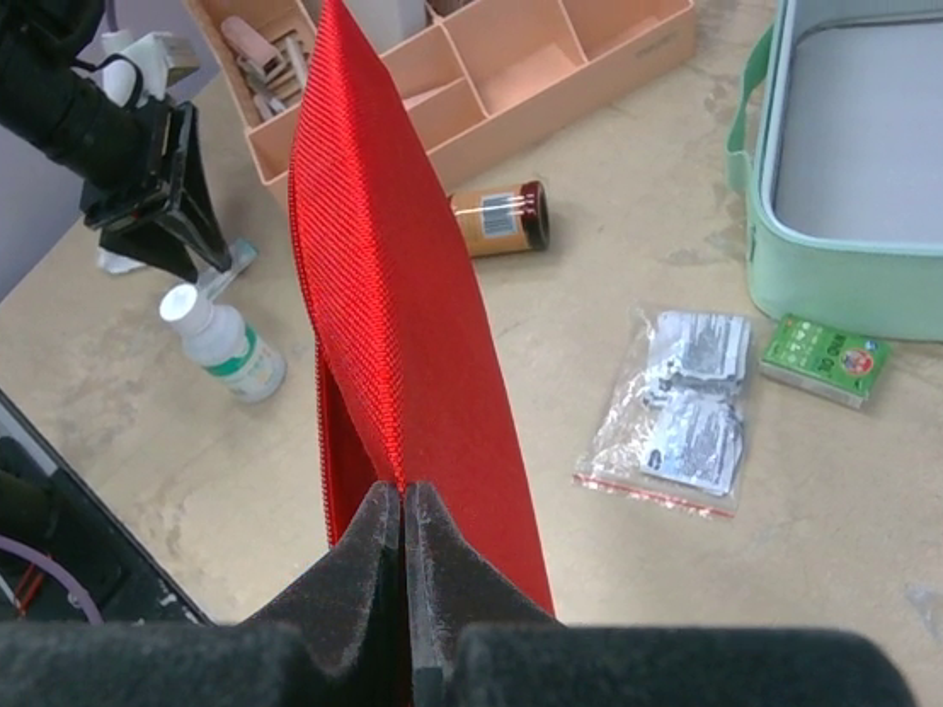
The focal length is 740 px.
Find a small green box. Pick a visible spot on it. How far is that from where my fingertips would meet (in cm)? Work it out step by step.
Where the fingertips would meet: at (402, 496), depth ≈ 15.0 cm
Small green box: at (828, 358), depth ≈ 39.5 cm
Ahead = object depth - fingertip depth = 39.5 - 15.0 = 24.5 cm
Right of the fingertips ≈ 22.6 cm
Down from the fingertips ≈ -4.9 cm
Straight-line distance = √(ahead² + right² + down²) = √(24.5² + 22.6² + (-4.9)²) = 33.7 cm
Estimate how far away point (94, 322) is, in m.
0.649
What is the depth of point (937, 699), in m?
0.330
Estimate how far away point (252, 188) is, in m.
0.653
